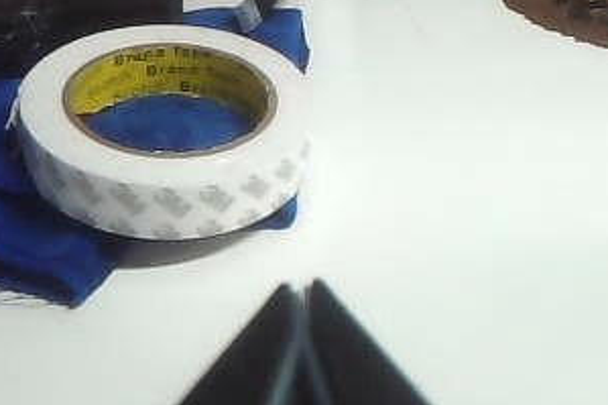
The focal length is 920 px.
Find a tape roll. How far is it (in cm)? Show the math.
Position in the image: (114, 188)
Edge pixels: (19, 132), (306, 132)
Apparent span = 306 - 19 = 287 px
Actual span ≈ 10.8 cm
Distance from the camera = focal length × actual span / apparent span = 920 × 10.8 / 287 = 34.6 cm
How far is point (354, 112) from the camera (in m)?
0.434
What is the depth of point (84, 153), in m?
0.334
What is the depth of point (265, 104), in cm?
37.9
